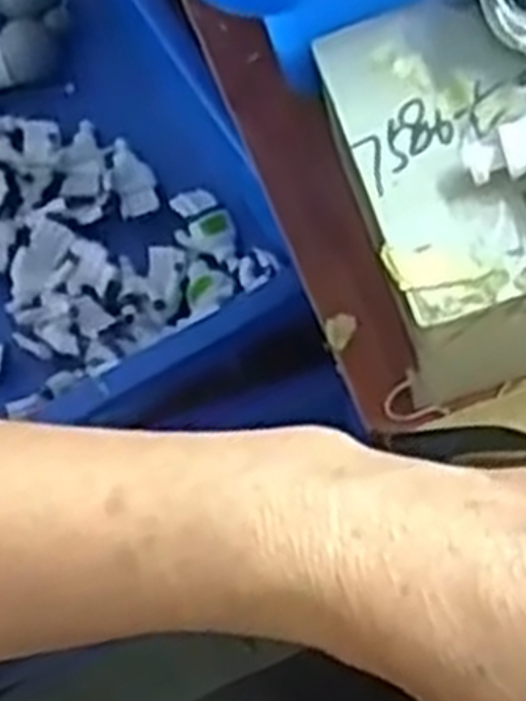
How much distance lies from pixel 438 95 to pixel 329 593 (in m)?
0.14

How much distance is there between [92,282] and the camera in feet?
2.42

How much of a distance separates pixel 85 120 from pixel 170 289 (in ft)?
0.44

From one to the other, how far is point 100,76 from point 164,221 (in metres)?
0.11

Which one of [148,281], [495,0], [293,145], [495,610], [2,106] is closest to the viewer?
[495,610]

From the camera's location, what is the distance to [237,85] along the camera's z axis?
0.41 m

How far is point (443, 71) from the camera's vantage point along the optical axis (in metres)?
0.34

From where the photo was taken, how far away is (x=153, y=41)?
0.75m

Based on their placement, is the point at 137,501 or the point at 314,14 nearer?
the point at 137,501

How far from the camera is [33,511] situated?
26.3cm

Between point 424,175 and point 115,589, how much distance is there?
0.13m

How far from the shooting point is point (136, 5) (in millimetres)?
759

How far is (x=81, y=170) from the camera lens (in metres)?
0.75

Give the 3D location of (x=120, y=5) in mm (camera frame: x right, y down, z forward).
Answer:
(-83, -202, 771)

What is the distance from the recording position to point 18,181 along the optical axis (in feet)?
2.50

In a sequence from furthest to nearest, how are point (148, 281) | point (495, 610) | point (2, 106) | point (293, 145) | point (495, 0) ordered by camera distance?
point (2, 106) > point (148, 281) > point (293, 145) > point (495, 0) > point (495, 610)

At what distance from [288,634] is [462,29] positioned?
16.8 centimetres

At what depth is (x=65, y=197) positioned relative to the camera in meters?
0.75

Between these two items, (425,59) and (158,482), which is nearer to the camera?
(158,482)

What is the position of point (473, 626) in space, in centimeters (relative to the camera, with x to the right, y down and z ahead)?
(4.2, 5.5, 24.6)

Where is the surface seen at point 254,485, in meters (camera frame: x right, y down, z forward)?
(-0.002, 0.028, 0.264)

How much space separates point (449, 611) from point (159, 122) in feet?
1.80

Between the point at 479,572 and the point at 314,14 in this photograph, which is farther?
the point at 314,14
